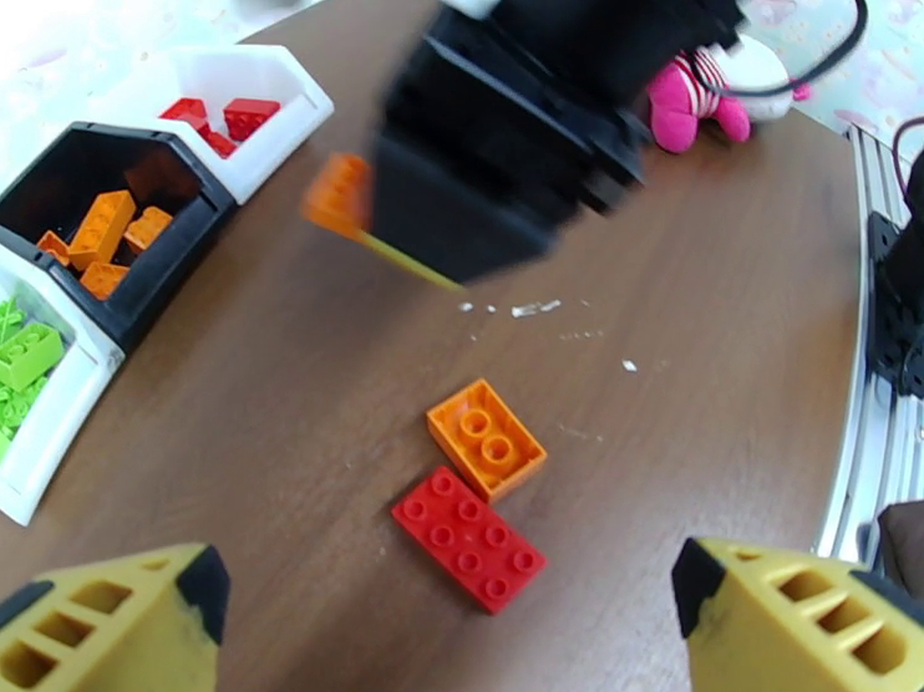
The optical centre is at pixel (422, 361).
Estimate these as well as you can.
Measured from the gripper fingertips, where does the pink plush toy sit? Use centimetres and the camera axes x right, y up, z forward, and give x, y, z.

(20.1, 24.0, 25.9)

